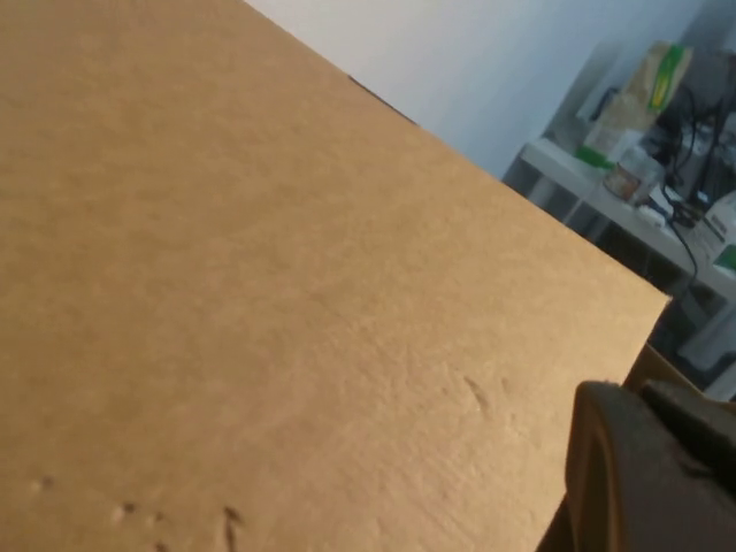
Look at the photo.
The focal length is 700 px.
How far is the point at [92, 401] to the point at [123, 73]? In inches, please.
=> 6.2 in
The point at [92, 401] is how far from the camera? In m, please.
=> 0.158 m
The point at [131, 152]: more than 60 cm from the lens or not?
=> Nope
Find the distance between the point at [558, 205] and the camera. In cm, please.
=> 131.6 cm
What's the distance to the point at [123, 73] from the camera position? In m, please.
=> 0.271 m
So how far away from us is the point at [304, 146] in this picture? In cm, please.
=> 28.1 cm
